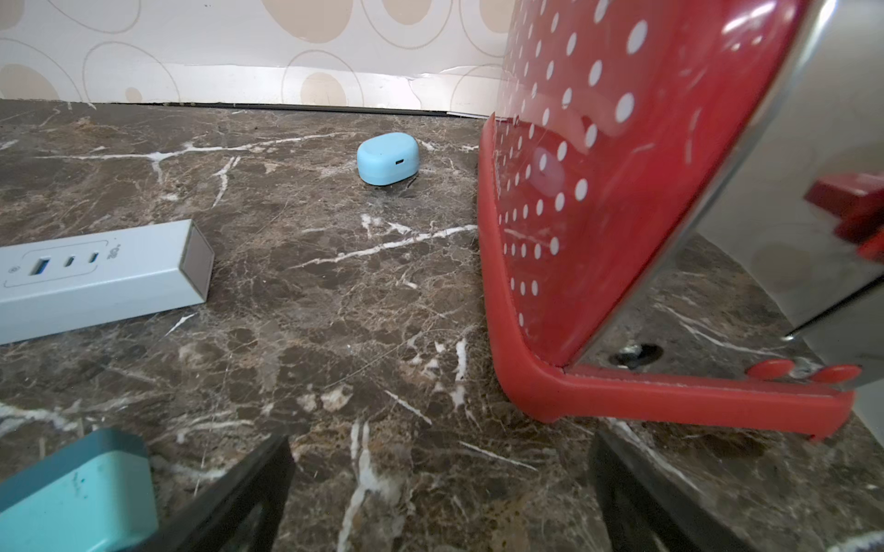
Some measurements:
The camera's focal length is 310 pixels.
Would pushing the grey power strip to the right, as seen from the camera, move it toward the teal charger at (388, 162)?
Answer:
Yes
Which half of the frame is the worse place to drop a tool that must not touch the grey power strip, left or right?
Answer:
Left
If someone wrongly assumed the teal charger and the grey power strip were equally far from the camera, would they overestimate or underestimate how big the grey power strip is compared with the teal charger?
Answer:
Overestimate
